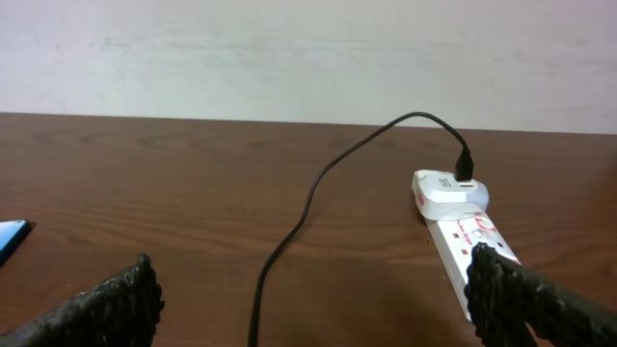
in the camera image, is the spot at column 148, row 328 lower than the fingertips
yes
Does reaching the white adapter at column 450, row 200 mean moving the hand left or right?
right
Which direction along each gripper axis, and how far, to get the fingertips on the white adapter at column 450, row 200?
5.8 inches right; 3.5 inches down; 8.2 inches forward
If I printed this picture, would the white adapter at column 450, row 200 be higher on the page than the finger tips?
yes
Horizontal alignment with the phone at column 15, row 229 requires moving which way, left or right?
left
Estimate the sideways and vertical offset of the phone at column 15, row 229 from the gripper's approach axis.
12.4 inches left; 5.0 inches down
